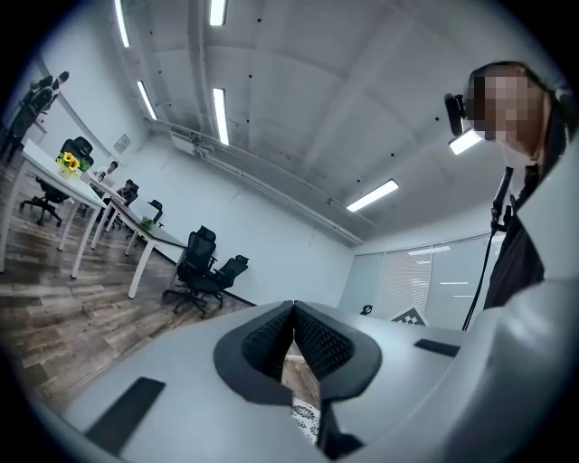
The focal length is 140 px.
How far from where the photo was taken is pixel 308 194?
4214 mm

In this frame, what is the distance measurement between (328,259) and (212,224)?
11.541 feet

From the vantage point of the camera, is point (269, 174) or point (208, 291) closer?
point (208, 291)

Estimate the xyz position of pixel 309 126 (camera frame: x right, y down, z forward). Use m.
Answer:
(0.380, -2.405, 2.577)

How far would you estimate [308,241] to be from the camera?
158.75 inches

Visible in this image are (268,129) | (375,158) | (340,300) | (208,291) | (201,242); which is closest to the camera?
(208,291)

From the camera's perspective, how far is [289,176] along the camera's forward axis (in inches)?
156.02

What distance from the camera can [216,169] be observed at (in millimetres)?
3972

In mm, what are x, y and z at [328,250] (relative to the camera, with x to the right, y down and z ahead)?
(1103, 534, 4085)

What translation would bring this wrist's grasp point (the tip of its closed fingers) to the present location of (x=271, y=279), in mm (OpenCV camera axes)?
(-562, 1176, 3376)

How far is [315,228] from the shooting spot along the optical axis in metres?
4.229

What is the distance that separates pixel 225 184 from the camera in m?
3.918

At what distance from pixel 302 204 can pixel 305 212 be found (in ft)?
0.777

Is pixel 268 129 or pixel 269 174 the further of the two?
pixel 269 174

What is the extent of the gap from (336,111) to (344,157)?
1095 mm

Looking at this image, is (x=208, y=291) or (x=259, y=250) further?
(x=259, y=250)

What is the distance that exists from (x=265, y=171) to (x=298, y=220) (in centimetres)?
186.9

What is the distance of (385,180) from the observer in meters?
2.867

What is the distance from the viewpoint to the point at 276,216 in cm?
403.1

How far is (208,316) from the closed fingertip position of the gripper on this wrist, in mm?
2318

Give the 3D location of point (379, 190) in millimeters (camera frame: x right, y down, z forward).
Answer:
(1653, -828, 2290)

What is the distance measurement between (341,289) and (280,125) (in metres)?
4.730

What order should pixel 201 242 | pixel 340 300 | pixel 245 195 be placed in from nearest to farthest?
pixel 201 242, pixel 340 300, pixel 245 195

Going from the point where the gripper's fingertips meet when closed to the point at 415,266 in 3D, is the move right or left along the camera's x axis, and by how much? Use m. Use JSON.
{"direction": "right", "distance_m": 2.222}

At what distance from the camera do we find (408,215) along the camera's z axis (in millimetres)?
2629

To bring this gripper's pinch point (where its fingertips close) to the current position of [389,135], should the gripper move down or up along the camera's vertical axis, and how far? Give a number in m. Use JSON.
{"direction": "up", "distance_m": 1.986}

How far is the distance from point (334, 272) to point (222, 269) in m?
3.041
